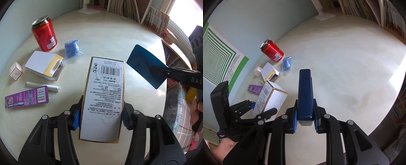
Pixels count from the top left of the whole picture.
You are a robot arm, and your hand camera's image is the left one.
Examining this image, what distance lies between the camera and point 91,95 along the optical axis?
8.6 centimetres

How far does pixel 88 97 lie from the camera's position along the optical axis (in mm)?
85

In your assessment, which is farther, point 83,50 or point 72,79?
point 83,50

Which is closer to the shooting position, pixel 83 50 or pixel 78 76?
pixel 78 76

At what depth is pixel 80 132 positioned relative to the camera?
2.75 inches

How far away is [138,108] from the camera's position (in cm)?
16.5

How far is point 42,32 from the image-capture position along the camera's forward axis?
13.6 cm

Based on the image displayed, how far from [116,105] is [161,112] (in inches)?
7.46

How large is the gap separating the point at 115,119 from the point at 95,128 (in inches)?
0.97

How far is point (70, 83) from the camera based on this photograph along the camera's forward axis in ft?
0.561

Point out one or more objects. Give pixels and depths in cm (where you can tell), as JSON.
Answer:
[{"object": "purple card", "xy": [26, 97]}, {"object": "red can", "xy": [44, 34], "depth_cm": 14.4}, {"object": "tall white gold-edged carton", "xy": [104, 96], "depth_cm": 8.7}, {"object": "blue bag", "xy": [72, 47], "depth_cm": 19.2}, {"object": "white tube", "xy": [53, 88], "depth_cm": 15.2}, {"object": "small white box", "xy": [16, 70]}]

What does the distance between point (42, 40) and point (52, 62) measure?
0.094 meters

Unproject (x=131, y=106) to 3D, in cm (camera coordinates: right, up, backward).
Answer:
(3.7, -3.3, -8.8)

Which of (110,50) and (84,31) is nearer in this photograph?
(110,50)

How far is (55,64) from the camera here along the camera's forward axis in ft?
0.494

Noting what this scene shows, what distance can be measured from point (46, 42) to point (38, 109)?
7.38 inches

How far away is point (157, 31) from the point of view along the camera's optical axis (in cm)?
41.3

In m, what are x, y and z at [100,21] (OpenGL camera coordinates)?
(-0.004, 0.294, -0.321)
